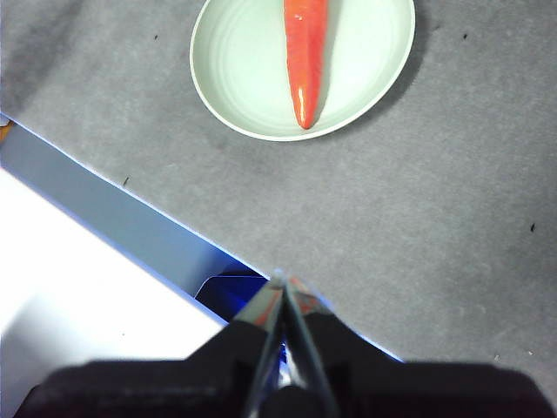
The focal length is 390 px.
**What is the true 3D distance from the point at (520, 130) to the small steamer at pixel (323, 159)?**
Not found.

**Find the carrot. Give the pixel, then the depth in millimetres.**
(305, 52), 338 millimeters

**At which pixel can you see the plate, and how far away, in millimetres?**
(244, 78), 369 millimeters

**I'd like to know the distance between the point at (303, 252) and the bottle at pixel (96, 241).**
Bottle not found.

